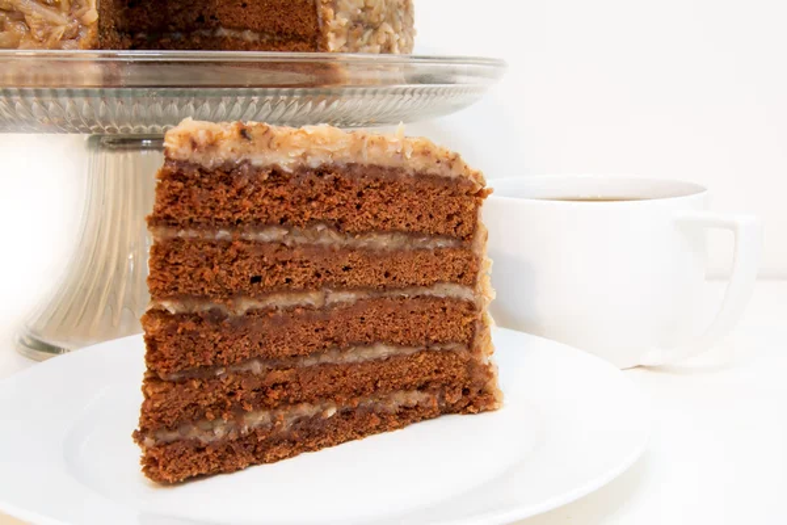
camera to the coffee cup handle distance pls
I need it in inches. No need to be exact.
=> 18 in, roughly.
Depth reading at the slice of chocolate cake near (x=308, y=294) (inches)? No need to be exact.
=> Roughly 16 in.
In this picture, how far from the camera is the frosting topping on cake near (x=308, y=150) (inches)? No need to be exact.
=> Estimated at 15 in.
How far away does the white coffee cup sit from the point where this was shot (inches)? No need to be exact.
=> 18 in or so.
